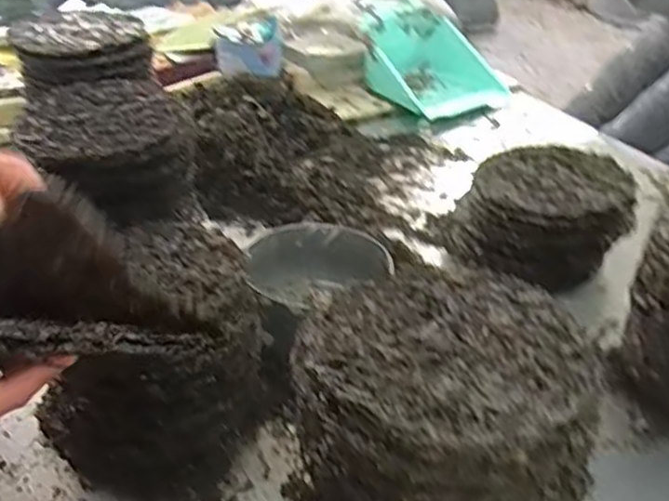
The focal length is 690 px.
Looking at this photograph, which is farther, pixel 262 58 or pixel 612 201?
pixel 262 58

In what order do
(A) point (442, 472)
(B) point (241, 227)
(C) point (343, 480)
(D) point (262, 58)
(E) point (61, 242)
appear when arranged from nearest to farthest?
(E) point (61, 242) → (A) point (442, 472) → (C) point (343, 480) → (B) point (241, 227) → (D) point (262, 58)

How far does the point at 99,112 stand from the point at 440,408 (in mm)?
585

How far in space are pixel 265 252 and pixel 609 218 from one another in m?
0.425

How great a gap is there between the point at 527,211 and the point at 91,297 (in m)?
0.634

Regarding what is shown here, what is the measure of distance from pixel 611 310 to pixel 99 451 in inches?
26.89

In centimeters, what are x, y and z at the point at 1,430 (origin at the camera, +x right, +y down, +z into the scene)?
(-34.9, 18.8, 67.0)

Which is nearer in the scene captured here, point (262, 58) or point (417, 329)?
point (417, 329)

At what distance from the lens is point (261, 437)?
0.701m

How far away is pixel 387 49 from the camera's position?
1.515 m

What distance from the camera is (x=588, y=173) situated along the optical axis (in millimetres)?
977

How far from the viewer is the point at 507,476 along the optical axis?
0.464m

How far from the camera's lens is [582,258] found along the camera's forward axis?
0.933m

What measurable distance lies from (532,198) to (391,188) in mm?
308

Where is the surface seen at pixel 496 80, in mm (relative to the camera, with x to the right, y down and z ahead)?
(331, -355, 1551)

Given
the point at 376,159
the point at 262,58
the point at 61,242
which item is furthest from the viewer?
the point at 262,58

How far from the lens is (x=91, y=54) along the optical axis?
0.959 metres

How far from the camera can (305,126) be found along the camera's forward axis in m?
1.323

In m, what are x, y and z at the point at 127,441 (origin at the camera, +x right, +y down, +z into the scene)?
(-0.188, 0.174, 0.595)

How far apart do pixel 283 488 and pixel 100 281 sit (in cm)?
34.4

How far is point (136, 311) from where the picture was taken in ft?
1.323

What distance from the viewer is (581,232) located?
903 mm

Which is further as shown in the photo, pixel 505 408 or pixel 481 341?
pixel 481 341
